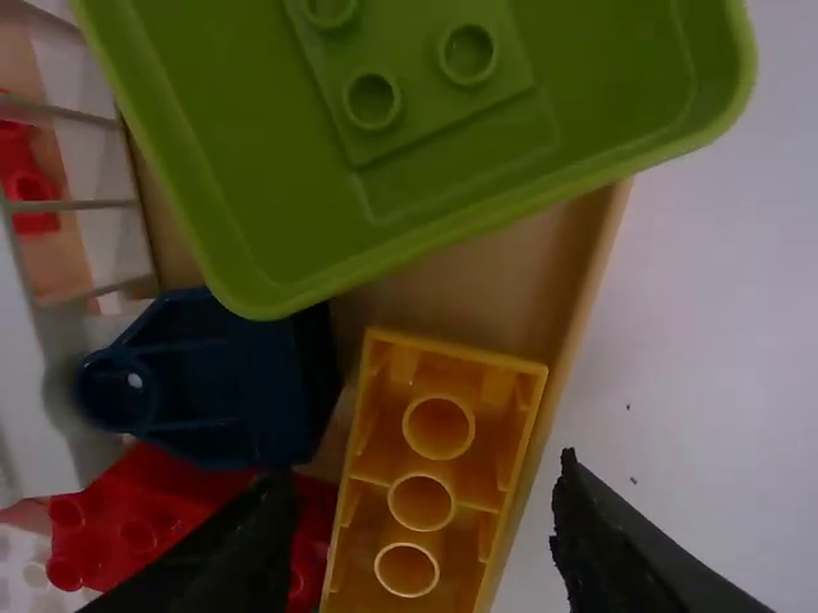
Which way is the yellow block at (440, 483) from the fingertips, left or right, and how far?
Right: 0.003m
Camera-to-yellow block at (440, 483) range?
0.091m
